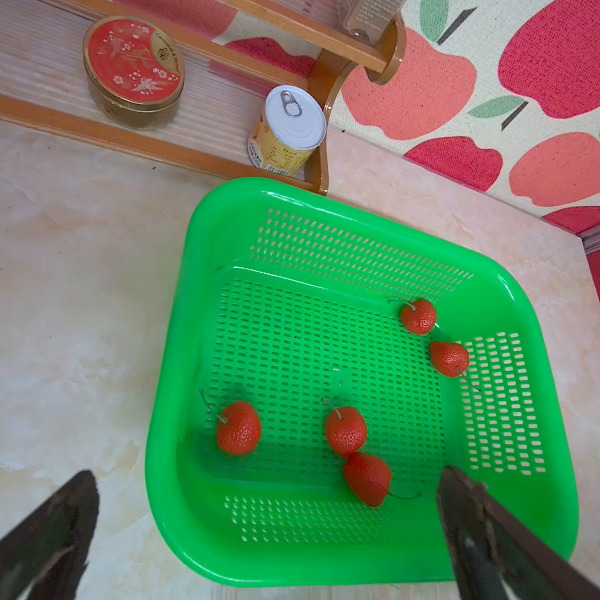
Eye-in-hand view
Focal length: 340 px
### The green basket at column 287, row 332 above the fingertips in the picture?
yep

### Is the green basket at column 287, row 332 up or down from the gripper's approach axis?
down

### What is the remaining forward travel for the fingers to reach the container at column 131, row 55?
35 cm

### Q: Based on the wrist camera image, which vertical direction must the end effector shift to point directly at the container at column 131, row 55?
up

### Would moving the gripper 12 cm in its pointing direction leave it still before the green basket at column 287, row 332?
yep

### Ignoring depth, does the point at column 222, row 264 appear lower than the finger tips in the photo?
nope

